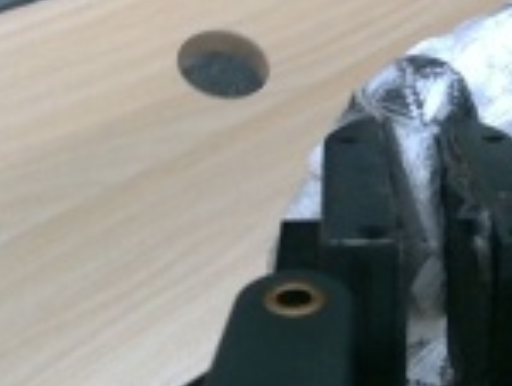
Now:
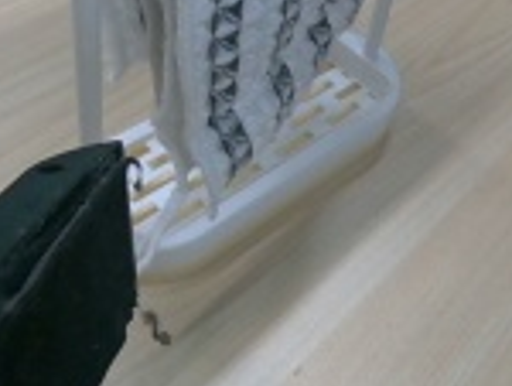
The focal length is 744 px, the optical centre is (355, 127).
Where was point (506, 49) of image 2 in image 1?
out of view
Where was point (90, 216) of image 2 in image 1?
on the gripper
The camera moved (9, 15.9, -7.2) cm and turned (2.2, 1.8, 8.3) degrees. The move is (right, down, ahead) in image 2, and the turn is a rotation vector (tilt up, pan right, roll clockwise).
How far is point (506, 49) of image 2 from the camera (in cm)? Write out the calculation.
Match in image 1: out of view, so can't triangulate
Estimated depth: about 43.2 cm
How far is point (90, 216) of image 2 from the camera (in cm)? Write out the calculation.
Match in image 1: it moves with the camera, so can't triangulate
Estimated depth: about 8.0 cm
